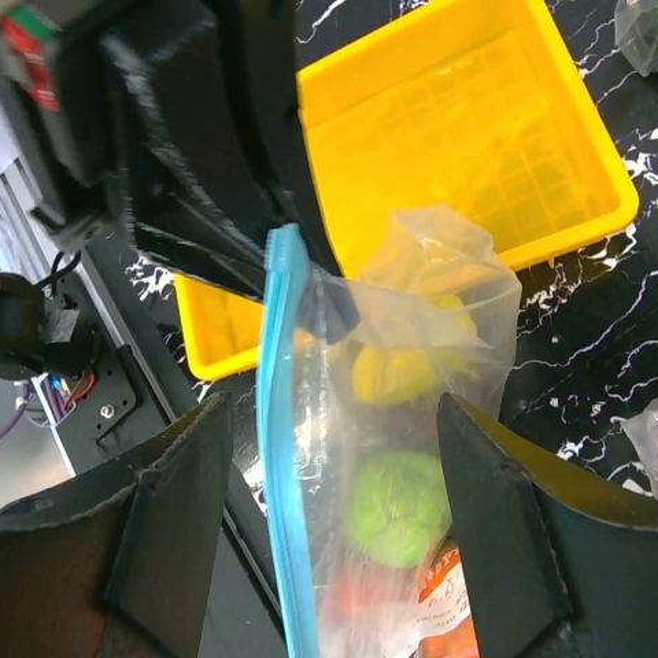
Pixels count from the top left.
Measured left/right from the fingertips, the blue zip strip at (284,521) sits 1.8 cm left.
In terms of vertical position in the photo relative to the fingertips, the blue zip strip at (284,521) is further down.
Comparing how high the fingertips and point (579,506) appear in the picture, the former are higher.
